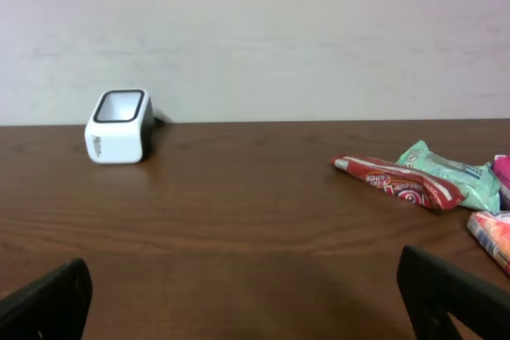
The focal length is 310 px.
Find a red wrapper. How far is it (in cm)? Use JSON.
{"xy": [405, 182], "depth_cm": 37.3}
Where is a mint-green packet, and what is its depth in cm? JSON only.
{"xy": [475, 179], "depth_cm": 35.4}
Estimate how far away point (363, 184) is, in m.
0.417
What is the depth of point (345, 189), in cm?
41.0
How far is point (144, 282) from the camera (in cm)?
29.2
